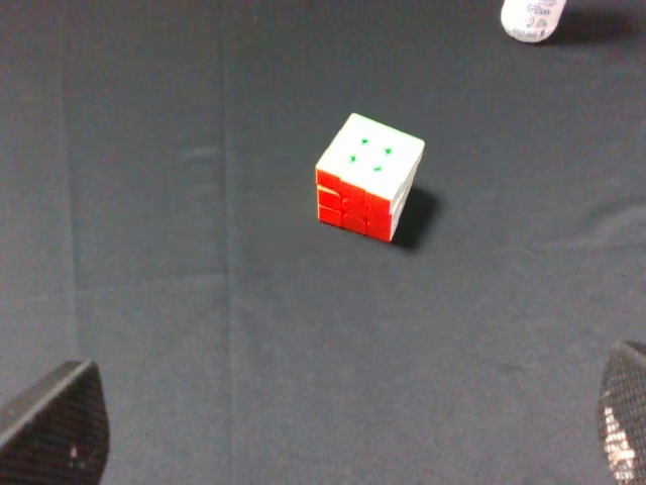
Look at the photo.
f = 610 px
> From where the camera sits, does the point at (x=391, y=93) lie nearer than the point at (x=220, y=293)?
No
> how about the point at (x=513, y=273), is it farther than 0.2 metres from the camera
Yes
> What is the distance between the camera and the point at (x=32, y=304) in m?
0.345
